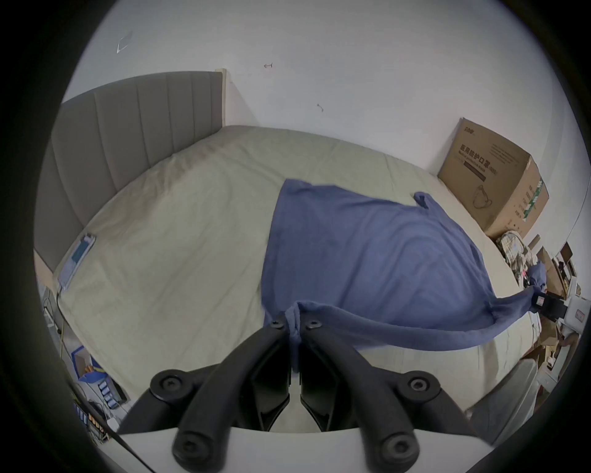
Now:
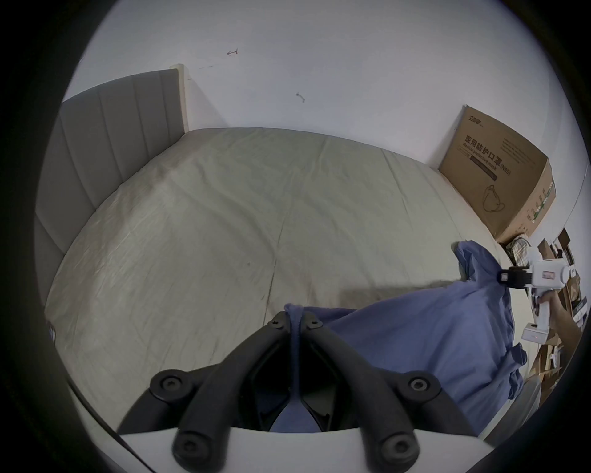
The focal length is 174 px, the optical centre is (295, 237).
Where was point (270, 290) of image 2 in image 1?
[293, 208]
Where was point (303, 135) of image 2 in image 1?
[320, 138]
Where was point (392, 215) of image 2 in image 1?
[381, 190]
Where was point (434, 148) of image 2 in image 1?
[433, 156]
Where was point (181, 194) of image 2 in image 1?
[231, 161]
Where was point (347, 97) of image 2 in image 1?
[358, 110]
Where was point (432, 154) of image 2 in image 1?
[431, 161]
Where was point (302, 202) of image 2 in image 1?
[316, 174]
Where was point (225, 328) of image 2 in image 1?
[263, 221]
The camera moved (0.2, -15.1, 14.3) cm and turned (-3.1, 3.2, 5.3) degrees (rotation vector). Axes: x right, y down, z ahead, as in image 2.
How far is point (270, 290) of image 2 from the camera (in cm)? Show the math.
Same point in image 1: (293, 208)
Lens distortion: small
Without the rotation = (293, 208) rotated by (3.1, -3.2, -5.3) degrees = (280, 199)
Disparity in y = 199 − 290 = -91 px
Pixels from centre = 199 − 237 = -38 px
Depth = (focal length × move down − pixels from centre × move ahead) / disparity = (174 × (-15.1) − (-38) × 14.3) / (-91) = (-2627.4 − (-543.4)) / (-91) = -2084 / (-91) = 22.9 cm
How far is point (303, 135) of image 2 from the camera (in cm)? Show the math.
Same point in image 1: (320, 138)
Lens distortion: too large to triangulate
Depth ≈ 68.9 cm
